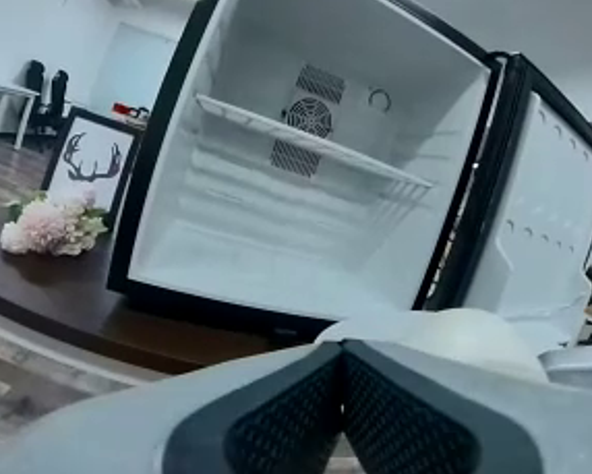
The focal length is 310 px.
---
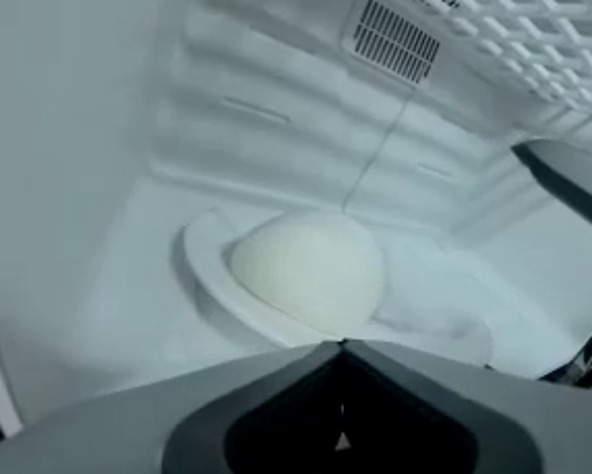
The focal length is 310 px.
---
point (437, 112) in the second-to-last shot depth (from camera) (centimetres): 46
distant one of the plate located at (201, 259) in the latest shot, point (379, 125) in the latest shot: point (379, 125) in the latest shot
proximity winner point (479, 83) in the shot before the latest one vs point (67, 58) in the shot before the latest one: point (479, 83) in the shot before the latest one
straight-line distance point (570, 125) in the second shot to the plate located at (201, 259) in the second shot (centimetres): 36
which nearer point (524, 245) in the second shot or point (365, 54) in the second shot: point (365, 54) in the second shot
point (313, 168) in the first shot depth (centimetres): 58
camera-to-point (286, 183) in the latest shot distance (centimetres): 29
